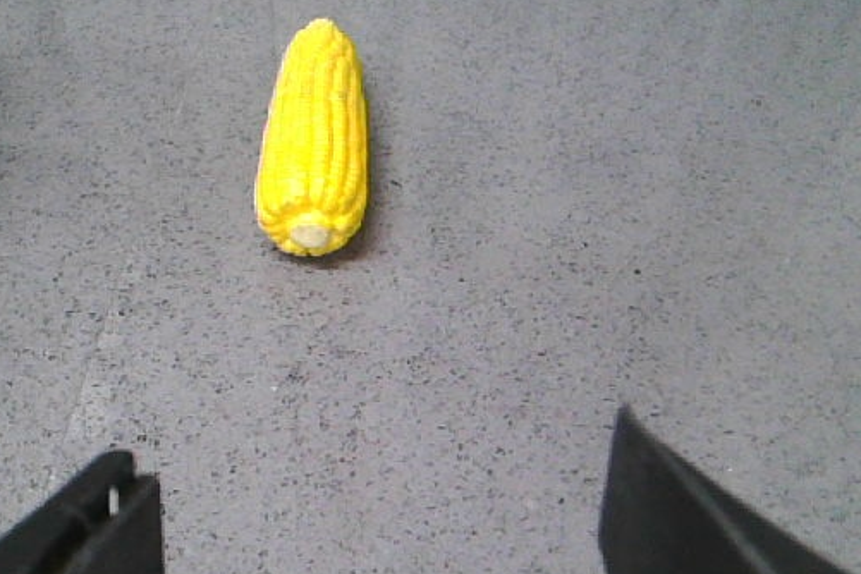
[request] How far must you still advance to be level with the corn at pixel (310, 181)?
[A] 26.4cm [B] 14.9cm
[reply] A
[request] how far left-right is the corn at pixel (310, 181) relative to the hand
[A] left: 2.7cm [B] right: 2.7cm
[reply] A
